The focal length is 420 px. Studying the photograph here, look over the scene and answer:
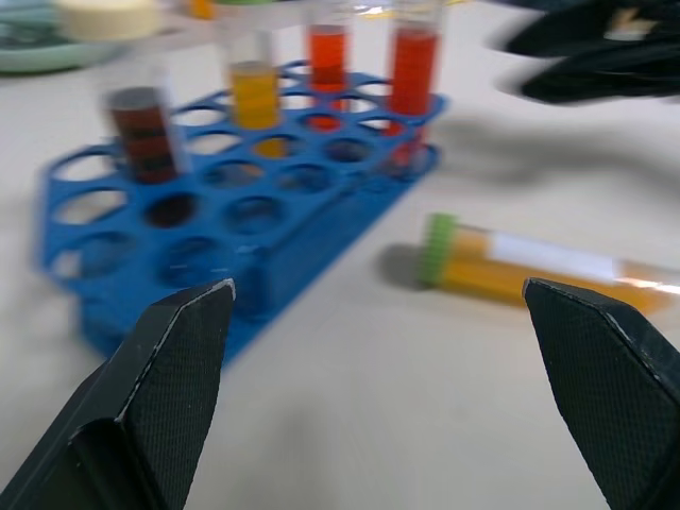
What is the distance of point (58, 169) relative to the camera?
20.6 cm

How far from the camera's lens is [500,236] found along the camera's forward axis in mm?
199

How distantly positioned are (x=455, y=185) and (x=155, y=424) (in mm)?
253

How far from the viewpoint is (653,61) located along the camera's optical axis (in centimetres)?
19.6

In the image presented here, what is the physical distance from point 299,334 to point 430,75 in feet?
0.56

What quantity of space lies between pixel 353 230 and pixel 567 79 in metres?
0.13

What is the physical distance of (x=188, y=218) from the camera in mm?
201

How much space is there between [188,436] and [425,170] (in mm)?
251

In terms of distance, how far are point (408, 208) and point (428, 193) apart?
0.02 metres

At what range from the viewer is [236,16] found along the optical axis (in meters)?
0.20

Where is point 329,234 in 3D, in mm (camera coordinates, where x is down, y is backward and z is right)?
(-12, -212, -5)

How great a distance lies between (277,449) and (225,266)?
0.07 metres

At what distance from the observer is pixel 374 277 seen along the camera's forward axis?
0.707ft

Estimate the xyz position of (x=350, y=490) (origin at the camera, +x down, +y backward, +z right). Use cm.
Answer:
(7.8, -14.0, 0.3)

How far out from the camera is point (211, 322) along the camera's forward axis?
0.09m

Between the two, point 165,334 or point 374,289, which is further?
point 374,289

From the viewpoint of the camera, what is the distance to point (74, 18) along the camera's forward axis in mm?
149

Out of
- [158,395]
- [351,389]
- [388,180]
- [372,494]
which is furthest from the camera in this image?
[388,180]

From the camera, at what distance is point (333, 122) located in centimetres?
26.2

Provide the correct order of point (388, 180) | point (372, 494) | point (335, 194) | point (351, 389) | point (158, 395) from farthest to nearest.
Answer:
point (388, 180) → point (335, 194) → point (351, 389) → point (372, 494) → point (158, 395)

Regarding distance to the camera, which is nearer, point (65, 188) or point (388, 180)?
point (65, 188)

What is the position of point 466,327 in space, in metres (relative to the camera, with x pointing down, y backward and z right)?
(0.032, -0.193, 0.058)

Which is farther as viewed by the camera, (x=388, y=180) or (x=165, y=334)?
(x=388, y=180)
